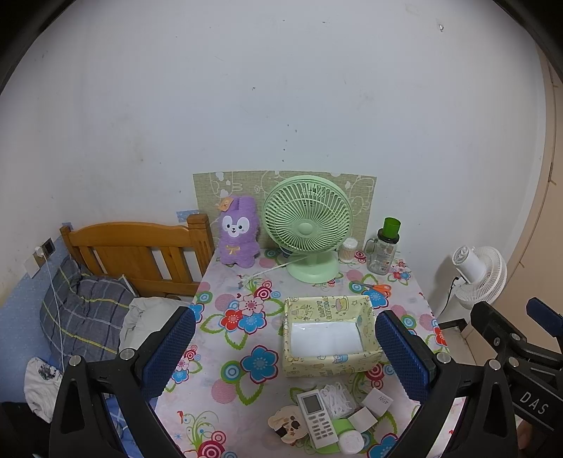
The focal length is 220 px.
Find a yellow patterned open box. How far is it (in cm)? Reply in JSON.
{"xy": [330, 336], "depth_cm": 47.8}
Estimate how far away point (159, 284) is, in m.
0.877
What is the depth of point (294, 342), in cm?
47.1
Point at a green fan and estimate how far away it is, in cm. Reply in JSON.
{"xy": [307, 226], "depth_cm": 48.5}
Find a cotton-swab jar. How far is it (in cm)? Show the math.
Location: (348, 250)
Edge pixels: (343, 262), (350, 237)
Size in the image = √((350 - 343)² + (262 - 237)²) = 26 px
Actual size ≈ 8.9 cm
Distance = focal length × actual size / size in the image = 220 × 8.9 / 26 = 75.3 cm
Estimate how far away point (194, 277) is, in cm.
88.0
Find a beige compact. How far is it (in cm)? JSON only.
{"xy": [286, 424], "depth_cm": 30.5}
